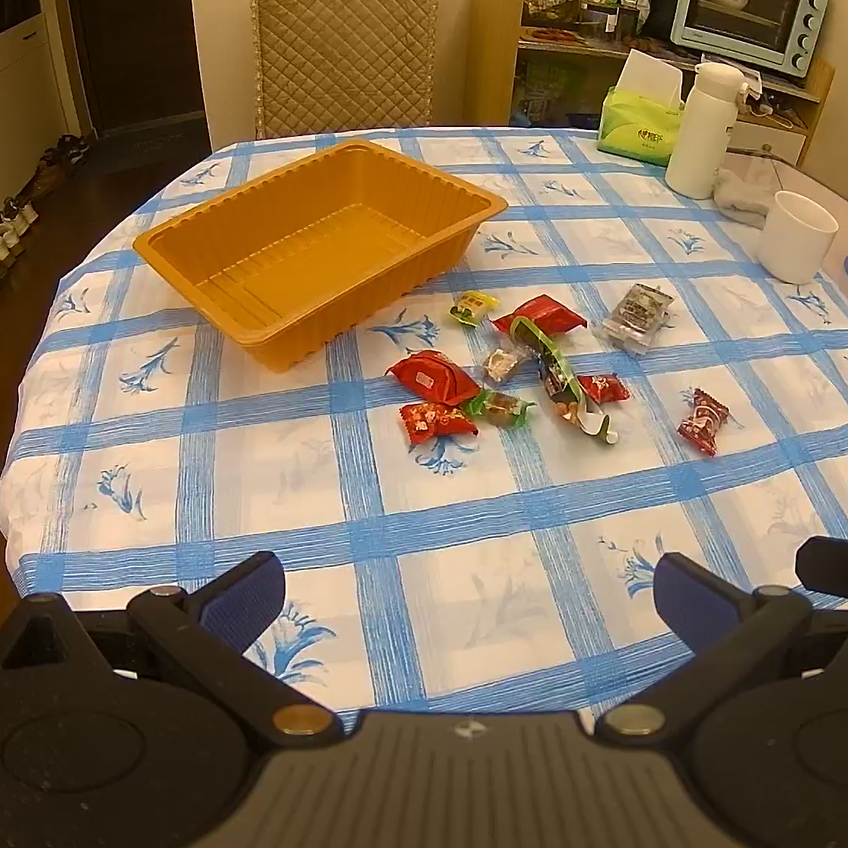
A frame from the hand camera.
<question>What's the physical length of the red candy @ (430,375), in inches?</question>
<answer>It's about 2.0 in long.</answer>
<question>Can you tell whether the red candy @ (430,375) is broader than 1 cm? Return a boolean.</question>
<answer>true</answer>
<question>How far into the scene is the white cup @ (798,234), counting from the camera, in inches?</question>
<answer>The white cup @ (798,234) sits about 20.3 in away.</answer>
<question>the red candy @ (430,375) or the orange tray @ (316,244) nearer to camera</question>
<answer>It's the red candy.</answer>
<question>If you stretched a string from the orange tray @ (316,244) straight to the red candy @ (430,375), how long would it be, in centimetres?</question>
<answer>Looks like 22.6 cm.</answer>
